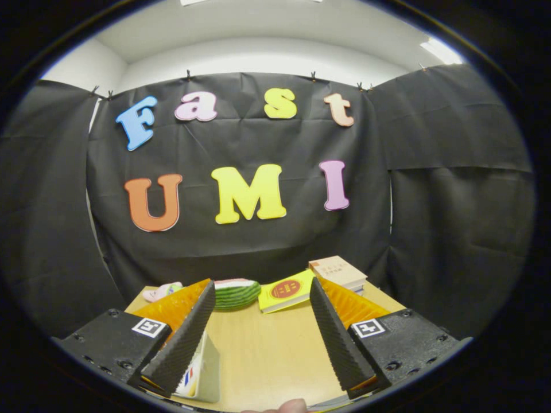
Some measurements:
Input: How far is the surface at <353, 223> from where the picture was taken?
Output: Around 988 mm.
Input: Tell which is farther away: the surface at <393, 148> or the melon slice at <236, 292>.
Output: The surface at <393, 148>.
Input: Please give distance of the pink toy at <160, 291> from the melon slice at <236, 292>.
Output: Around 273 mm.
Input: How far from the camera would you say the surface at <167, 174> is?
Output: Around 731 mm.
